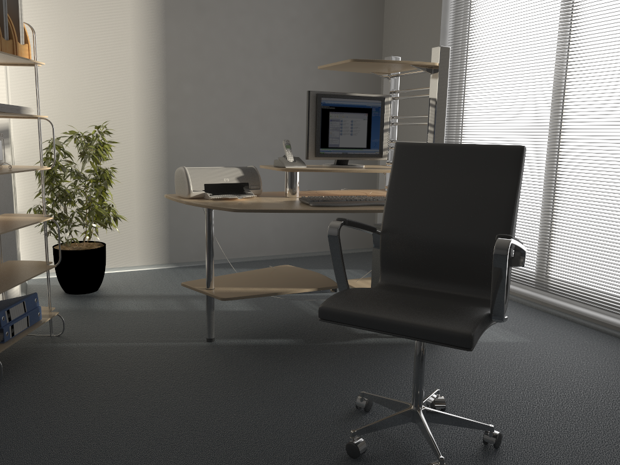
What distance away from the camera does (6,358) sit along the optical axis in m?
2.60

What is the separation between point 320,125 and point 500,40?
1.79 metres

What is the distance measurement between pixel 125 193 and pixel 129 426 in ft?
8.30

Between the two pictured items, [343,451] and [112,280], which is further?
[112,280]

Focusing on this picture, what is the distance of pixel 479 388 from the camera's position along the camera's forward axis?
2.40 meters

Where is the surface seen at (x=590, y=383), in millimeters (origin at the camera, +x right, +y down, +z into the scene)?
(1252, 676, 2482)

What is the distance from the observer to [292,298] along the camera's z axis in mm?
3687

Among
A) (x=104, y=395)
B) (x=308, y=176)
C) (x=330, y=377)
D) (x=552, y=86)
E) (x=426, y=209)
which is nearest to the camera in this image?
(x=426, y=209)

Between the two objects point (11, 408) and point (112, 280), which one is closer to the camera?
point (11, 408)

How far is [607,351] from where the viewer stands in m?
2.88

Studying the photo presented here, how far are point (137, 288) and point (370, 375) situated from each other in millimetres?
1982

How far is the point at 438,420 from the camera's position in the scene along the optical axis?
6.43 ft

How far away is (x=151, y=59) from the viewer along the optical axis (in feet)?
13.6

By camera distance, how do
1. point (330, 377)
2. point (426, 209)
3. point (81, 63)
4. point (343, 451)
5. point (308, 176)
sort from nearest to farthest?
point (343, 451)
point (426, 209)
point (330, 377)
point (81, 63)
point (308, 176)

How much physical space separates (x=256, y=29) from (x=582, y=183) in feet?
8.90

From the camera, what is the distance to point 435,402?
217 centimetres

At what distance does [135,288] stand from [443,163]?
99.7 inches

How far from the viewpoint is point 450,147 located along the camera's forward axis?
2077 mm

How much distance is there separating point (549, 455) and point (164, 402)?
1.44m

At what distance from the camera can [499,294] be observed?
165 centimetres

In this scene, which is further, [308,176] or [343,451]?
[308,176]

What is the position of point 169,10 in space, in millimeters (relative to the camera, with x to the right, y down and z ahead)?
(-1050, -1659, 4154)

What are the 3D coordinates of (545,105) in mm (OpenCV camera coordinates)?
(1564, -842, 3684)
